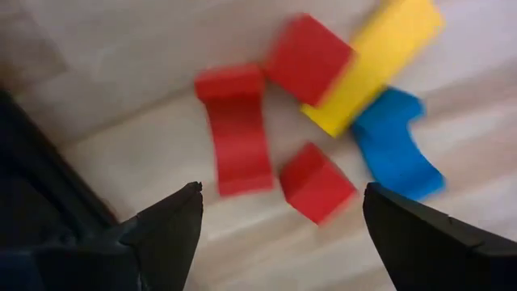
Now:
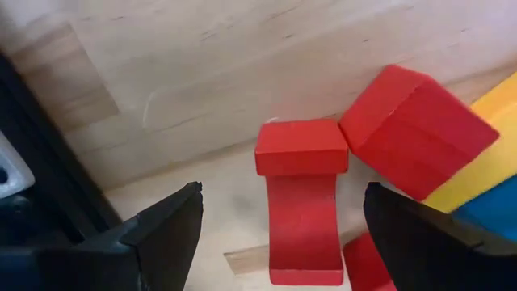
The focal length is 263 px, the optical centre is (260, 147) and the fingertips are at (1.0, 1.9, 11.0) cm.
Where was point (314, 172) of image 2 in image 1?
[239, 93]
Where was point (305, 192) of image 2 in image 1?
[236, 115]
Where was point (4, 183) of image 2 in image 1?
out of view
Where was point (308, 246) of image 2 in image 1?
[244, 158]
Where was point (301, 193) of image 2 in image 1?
[233, 116]
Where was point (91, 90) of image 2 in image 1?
[39, 49]
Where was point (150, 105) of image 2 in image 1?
[98, 61]
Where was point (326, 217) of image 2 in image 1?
[256, 132]
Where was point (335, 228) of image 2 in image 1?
[264, 140]
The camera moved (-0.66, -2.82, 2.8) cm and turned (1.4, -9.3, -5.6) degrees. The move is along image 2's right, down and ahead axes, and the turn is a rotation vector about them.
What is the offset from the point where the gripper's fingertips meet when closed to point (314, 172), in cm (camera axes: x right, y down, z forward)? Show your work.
Match in image 1: (239, 93)
Lens distortion: small
With the camera's turn undone = (239, 93) rotated by (-1.4, 9.3, 5.6) degrees = (287, 100)
Disparity in y = 100 - 172 = -72 px
Pixels from centre = 100 - 147 = -47 px
Depth = (focal length · move down - pixels from centre · move ahead) / disparity = (263 · (-2.82) - (-47) · 2.8) / (-72) = (-741.66 - (-131.6)) / (-72) = -610.06 / (-72) = 8.5 cm
Right of the camera = (x - centre x) · depth / focal length = (314 - 260) · 8.5 / 263 = 1.7 cm
Down from the camera = (y - centre y) · depth / focal length = (172 - 147) · 8.5 / 263 = 0.8 cm
Offset = (right, down, depth) - fingertips = (1.7, 0.8, 8.5) - (1.0, 1.9, 11.0) = (0.7, -1.1, -2.5) cm
Is that point where the fingertips would close? no
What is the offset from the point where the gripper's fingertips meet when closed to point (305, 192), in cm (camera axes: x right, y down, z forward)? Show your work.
Match in image 1: (236, 115)
Lens distortion: small
With the camera's turn undone = (236, 115) rotated by (-1.4, 9.3, 5.6) degrees = (282, 121)
Disparity in y = 121 - 192 = -71 px
Pixels from centre = 121 - 147 = -26 px
Depth = (focal length · move down - pixels from centre · move ahead) / disparity = (263 · (-2.82) - (-26) · 2.8) / (-71) = (-741.66 - (-72.8)) / (-71) = -668.86 / (-71) = 9.4 cm
Right of the camera = (x - centre x) · depth / focal length = (305 - 260) · 9.4 / 263 = 1.6 cm
Down from the camera = (y - centre y) · depth / focal length = (192 - 147) · 9.4 / 263 = 1.6 cm
Offset = (right, down, depth) - fingertips = (1.6, 1.6, 9.4) - (1.0, 1.9, 11.0) = (0.6, -0.3, -1.6) cm
Is that point where the fingertips would close? yes
